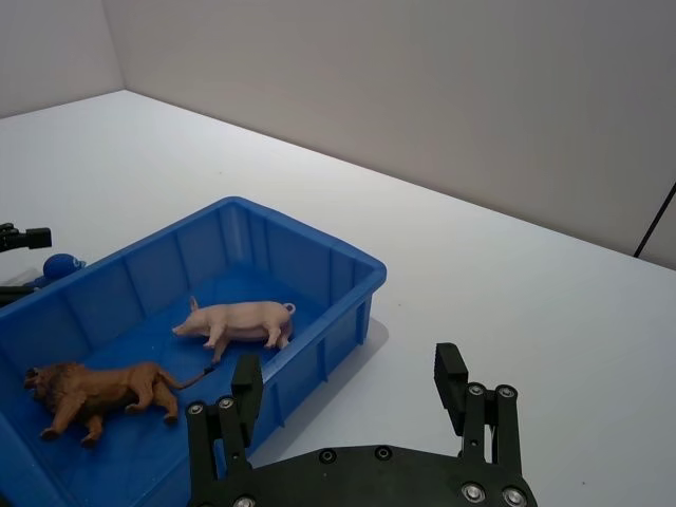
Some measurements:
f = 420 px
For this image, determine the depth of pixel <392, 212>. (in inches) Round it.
20
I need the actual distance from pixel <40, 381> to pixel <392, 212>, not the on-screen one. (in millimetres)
374
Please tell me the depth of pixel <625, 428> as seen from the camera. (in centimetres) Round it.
28
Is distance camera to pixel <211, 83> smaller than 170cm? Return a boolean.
True
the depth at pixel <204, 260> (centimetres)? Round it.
38
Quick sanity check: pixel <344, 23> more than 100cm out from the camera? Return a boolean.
False
